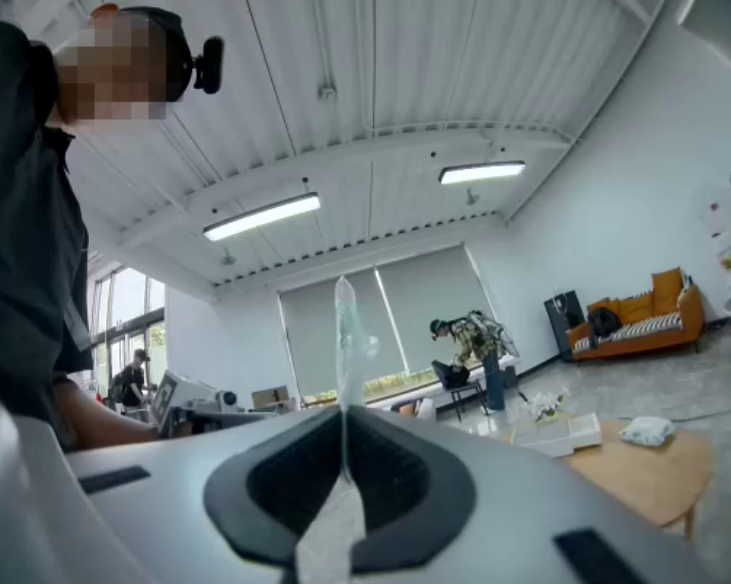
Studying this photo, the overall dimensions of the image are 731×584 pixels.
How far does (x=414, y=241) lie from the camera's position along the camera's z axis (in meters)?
3.785

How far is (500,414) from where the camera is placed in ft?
7.283

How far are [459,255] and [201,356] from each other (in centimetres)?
505.3

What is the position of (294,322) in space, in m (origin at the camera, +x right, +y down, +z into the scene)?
(-1.209, 0.522, 3.624)

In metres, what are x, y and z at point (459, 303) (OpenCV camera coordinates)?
(1.653, 0.198, 3.717)

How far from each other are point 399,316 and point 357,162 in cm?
249.6

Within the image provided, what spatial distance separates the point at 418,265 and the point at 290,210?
257.8 cm

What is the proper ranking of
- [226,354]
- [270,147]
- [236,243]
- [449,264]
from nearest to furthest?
[270,147] → [236,243] → [226,354] → [449,264]

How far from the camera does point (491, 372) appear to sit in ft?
7.995

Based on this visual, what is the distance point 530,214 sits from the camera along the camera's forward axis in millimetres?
3374

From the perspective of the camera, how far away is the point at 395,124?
5.817 feet

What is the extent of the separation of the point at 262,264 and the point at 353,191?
192.0 centimetres

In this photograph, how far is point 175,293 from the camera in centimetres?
351.4

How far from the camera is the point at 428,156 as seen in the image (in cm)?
225.6

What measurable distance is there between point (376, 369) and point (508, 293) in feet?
8.934

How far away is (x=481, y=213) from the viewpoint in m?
3.792

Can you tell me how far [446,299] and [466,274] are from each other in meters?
0.636

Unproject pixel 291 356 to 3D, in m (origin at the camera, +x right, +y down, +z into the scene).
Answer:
(-1.228, 1.073, 3.472)

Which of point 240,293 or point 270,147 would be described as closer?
point 270,147

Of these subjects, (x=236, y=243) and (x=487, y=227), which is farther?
(x=487, y=227)

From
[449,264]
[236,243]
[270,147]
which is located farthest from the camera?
[449,264]

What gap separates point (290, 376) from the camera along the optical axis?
3.277 metres

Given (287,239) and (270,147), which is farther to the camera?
(287,239)
